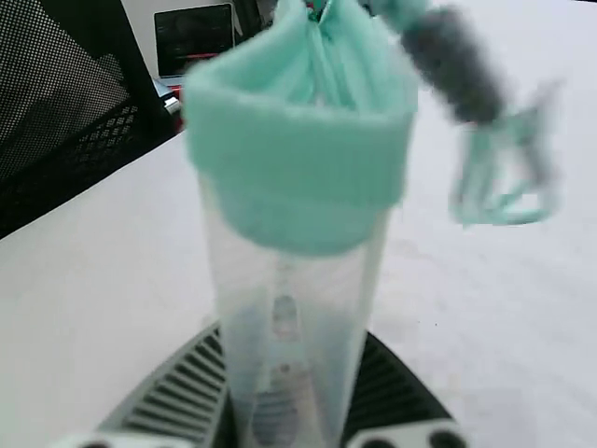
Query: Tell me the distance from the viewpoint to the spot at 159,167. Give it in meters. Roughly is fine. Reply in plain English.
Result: About 0.38 m.
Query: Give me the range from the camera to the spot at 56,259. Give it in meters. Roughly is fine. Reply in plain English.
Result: Roughly 0.32 m from the viewpoint.
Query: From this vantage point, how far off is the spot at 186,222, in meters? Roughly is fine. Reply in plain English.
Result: Somewhere near 0.33 m.
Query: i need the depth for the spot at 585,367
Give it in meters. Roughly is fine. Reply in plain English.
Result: Maybe 0.22 m.
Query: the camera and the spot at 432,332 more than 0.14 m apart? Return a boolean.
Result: True
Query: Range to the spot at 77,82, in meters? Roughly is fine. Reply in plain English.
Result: I'd estimate 0.63 m.
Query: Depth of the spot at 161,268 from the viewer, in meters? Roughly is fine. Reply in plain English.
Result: That's 0.30 m.
